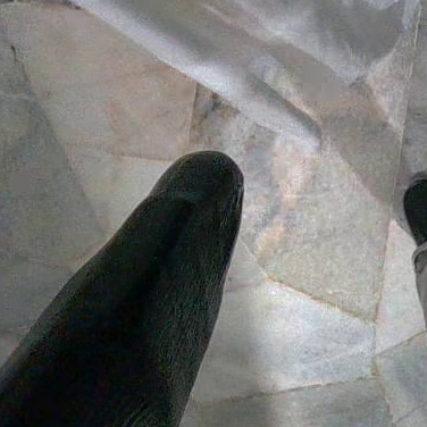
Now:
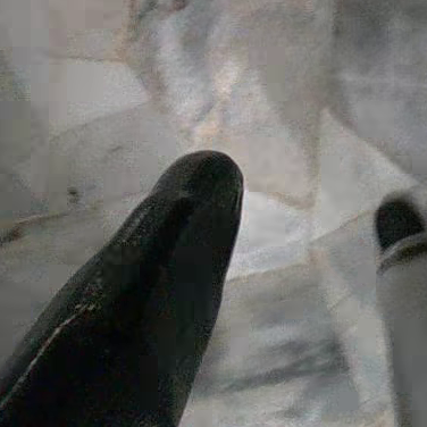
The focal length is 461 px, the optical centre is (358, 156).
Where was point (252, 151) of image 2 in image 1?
[317, 260]
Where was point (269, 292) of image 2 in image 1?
[331, 403]
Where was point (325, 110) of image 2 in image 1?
[394, 221]
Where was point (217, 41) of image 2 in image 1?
[283, 146]
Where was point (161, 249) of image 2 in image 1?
on the gripper
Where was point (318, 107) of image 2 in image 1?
[387, 217]
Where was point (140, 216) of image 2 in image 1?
on the gripper
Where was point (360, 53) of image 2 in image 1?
out of view
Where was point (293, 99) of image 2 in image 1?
[361, 208]
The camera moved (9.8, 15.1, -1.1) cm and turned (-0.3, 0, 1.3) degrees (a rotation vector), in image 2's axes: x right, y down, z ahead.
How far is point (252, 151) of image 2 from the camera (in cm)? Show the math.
In image 1: (317, 260)
Lens distortion: small
With the camera's turn undone = (317, 260) rotated by (0.3, 0, -1.3) degrees = (319, 258)
Disparity in y = 258 - 151 = 107 px
Pixels from centre = 258 - 156 = 102 px
Depth = (focal length · move down - pixels from centre · move ahead) / disparity = (461 · 15.1 - 102 · (-1.1)) / 107 = (6961.1 - (-112.2)) / 107 = 7073.3 / 107 = 66.1 cm
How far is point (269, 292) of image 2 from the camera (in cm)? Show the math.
In image 1: (331, 403)
Lens distortion: small
With the camera's turn undone = (331, 403) rotated by (0.3, 0, -1.3) degrees = (337, 400)
Disparity in y = 400 - 292 = 108 px
Pixels from centre = 400 - 156 = 244 px
Depth = (focal length · move down - pixels from centre · move ahead) / disparity = (461 · 15.1 - 244 · (-1.1)) / 108 = (6961.1 - (-268.4)) / 108 = 7229.5 / 108 = 66.9 cm
